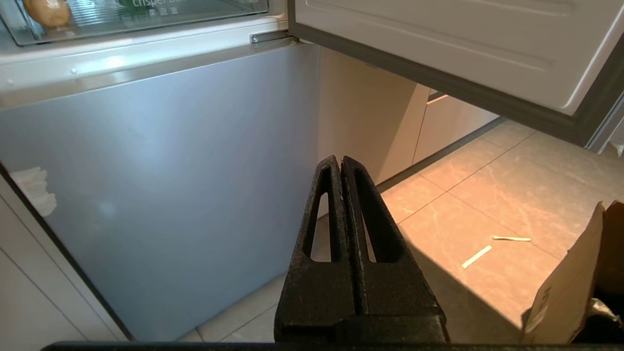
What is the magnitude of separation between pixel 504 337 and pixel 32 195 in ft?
4.065

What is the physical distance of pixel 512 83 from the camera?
0.384 metres

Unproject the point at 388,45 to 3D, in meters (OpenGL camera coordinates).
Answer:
(0.120, 0.205, -0.499)

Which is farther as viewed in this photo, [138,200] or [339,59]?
[339,59]

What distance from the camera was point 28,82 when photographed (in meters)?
0.499

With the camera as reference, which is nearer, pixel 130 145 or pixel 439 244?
pixel 130 145

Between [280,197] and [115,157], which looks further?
[280,197]

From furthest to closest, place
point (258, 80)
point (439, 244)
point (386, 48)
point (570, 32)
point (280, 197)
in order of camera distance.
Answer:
point (439, 244) → point (280, 197) → point (258, 80) → point (386, 48) → point (570, 32)

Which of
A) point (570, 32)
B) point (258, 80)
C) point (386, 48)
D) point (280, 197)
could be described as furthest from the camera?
point (280, 197)

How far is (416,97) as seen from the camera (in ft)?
4.025

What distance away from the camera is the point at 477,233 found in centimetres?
129.9

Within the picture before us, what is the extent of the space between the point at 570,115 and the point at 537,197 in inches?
53.40

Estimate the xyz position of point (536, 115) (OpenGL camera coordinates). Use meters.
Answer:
(0.269, 0.072, -0.377)

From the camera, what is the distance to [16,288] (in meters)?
0.666

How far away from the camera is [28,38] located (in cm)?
49.7

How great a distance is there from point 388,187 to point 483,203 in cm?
42.7

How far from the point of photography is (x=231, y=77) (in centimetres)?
63.3

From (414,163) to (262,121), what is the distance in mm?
977

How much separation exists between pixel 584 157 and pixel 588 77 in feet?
5.923

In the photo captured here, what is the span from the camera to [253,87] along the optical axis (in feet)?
2.219

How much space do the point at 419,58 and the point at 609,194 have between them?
5.309 ft

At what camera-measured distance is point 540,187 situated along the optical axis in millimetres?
1513

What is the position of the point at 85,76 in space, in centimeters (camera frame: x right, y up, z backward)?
(-38.5, 16.8, -53.9)
